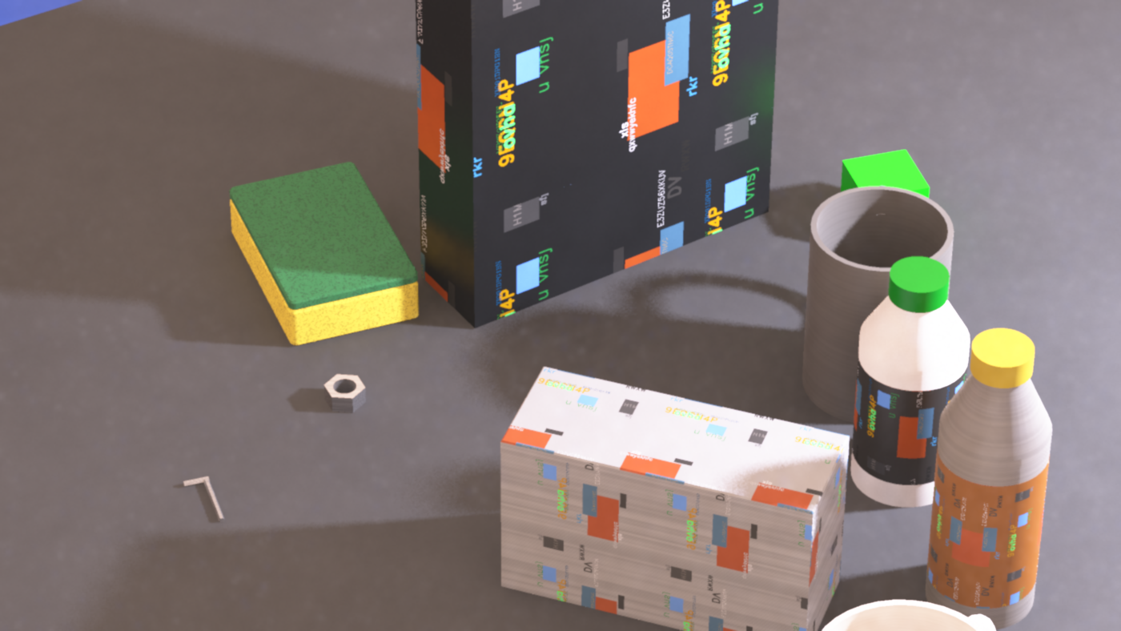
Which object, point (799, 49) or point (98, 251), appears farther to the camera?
point (799, 49)

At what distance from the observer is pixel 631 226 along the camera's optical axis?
215.7 centimetres

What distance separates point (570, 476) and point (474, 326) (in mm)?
242

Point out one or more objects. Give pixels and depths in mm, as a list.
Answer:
- sponge (323, 253): 2133 mm

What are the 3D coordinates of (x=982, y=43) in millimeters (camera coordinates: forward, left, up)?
(2353, -255, 164)

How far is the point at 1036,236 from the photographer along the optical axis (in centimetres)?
220.0

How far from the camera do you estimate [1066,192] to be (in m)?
2.233

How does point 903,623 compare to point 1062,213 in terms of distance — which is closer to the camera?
point 903,623

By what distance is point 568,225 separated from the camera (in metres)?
2.129

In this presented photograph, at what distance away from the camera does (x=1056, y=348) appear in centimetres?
212.0

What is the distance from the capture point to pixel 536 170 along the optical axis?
6.862 feet

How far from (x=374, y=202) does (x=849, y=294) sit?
0.299 metres

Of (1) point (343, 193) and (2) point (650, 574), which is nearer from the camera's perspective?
(2) point (650, 574)

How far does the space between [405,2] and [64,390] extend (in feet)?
1.356

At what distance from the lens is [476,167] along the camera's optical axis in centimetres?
206.5

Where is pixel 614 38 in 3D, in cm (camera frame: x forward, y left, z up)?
(207.1, -2.9, 14.8)

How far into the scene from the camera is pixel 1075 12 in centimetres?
238.0

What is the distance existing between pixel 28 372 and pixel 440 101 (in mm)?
268
